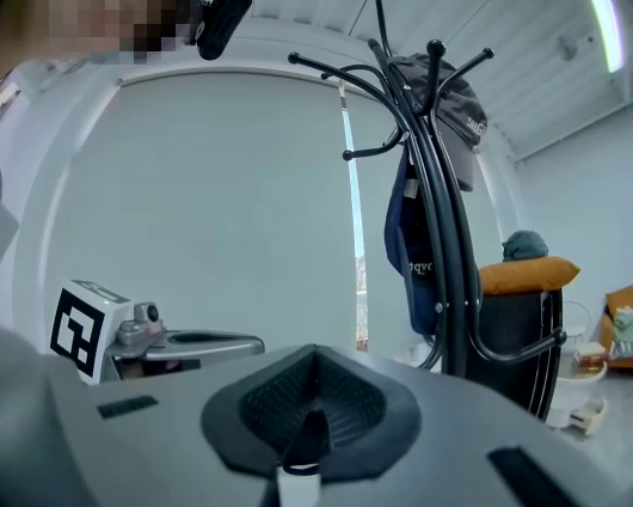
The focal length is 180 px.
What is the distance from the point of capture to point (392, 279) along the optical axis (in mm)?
856

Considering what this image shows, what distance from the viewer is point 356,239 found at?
0.845 metres

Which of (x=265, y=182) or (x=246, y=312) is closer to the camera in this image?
(x=246, y=312)

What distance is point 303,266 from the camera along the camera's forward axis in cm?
76.0

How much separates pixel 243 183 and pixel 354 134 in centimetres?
73.4

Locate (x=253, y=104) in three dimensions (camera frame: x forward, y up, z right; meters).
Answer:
(0.868, 0.876, -0.374)

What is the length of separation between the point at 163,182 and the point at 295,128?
28.72 inches

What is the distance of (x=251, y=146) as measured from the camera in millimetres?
810

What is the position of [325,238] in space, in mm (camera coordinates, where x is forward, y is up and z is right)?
(808, 67, 40)

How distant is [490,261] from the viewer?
3.875ft

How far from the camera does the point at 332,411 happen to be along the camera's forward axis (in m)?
0.080

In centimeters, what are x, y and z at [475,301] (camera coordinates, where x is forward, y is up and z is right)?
(15.9, -5.4, 18.1)

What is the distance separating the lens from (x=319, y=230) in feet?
2.651

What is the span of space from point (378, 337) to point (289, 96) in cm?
148.8

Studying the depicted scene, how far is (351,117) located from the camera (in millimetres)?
1021

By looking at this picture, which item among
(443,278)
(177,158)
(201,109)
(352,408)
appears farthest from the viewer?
(201,109)

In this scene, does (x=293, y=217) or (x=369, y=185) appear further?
(x=369, y=185)

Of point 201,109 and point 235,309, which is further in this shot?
point 201,109

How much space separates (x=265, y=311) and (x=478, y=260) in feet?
5.098

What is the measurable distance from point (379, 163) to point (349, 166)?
22.0 centimetres

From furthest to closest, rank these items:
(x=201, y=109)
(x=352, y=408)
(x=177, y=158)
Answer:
(x=201, y=109) > (x=177, y=158) > (x=352, y=408)

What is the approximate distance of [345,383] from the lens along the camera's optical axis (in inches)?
3.03

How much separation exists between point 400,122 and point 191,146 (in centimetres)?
96.6
